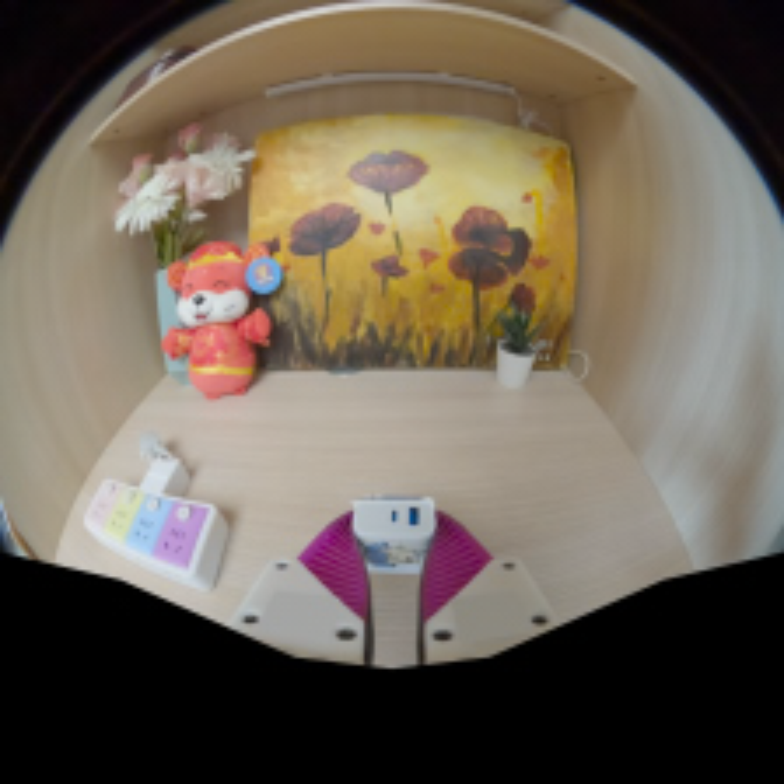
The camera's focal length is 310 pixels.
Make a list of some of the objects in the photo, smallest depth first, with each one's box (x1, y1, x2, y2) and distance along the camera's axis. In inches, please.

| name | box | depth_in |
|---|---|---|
| white power adapter | [354, 497, 438, 574] | 4.6 |
| white power adapter | [140, 434, 189, 497] | 9.5 |
| pink and white flower | [158, 158, 228, 206] | 10.9 |
| light blue vase | [154, 270, 189, 385] | 14.2 |
| red plush toy | [161, 242, 273, 399] | 14.5 |
| yellow flower painting | [248, 116, 578, 368] | 15.3 |
| small potted plant | [494, 284, 542, 388] | 15.6 |

